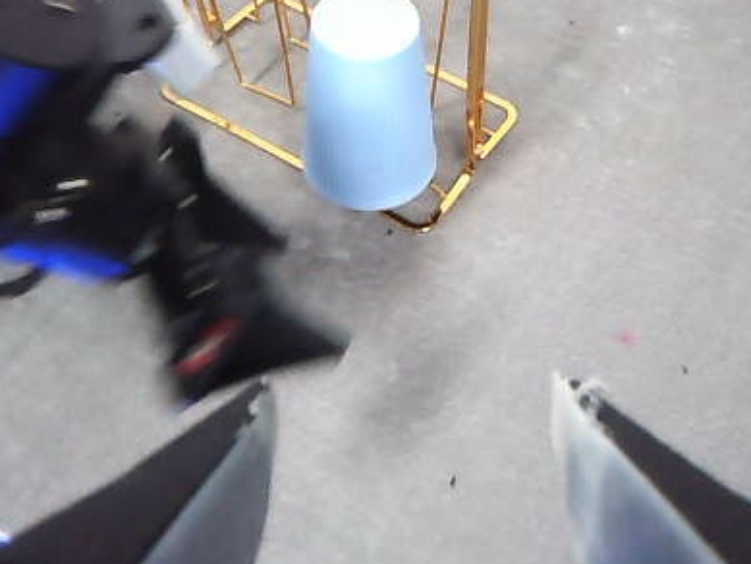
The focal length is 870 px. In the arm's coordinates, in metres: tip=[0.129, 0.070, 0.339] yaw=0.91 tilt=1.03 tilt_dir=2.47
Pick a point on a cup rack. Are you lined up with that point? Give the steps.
Cup rack: pixel (473, 45)
Where the gripper would land if lowered vertically: below the picture
Gap right in the picture ~ 0.028 m
Gap up in the picture ~ 0.319 m
Picture right, in the arm's axes = (cos(yaw), sin(yaw)) = (cos(0.91), sin(0.91)) = (0.614, 0.790)
Picture up, in the arm's axes = (-sin(yaw), cos(yaw)) = (-0.790, 0.614)
Move = gap right * picture right + gap up * picture up = 0.028 * (0.614, 0.790) + 0.319 * (-0.790, 0.614) = (-0.235, 0.218) m
New position = tip + move = (0.129, 0.070) + (-0.235, 0.218) = (-0.106, 0.288) m
Distance to move = sqrt((-0.235)**2 + 0.218**2) = 0.321 m
Lined up (within 0.02 m)? 0.321 >= 0.02, so no
